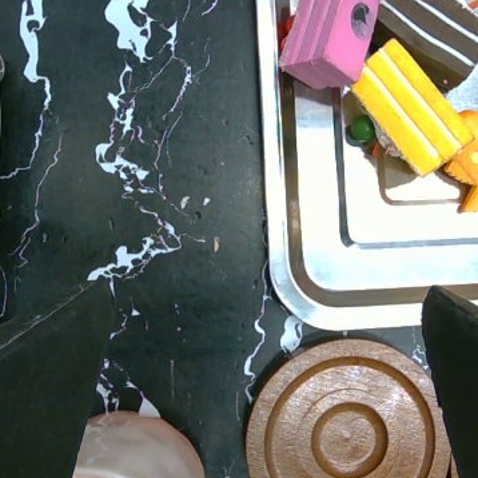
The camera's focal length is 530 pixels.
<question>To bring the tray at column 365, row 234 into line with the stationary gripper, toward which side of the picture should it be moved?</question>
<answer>left</answer>
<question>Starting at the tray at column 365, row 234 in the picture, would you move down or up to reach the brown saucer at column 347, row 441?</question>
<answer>down</answer>
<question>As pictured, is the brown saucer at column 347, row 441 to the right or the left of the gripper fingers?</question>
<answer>right</answer>
